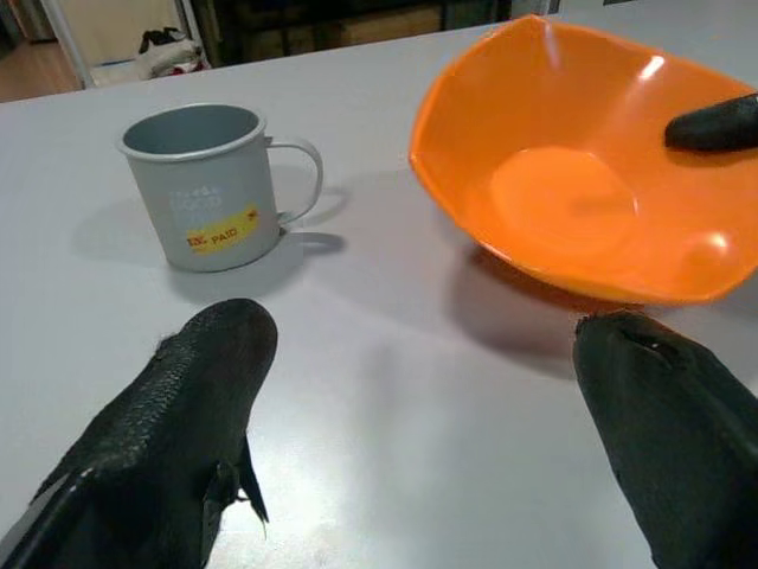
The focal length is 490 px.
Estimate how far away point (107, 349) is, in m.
0.259
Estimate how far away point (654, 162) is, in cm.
30.5
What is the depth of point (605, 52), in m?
0.306
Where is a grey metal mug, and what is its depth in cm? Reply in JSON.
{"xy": [198, 157], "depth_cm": 24.1}
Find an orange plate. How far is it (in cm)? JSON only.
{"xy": [538, 148], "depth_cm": 33.0}
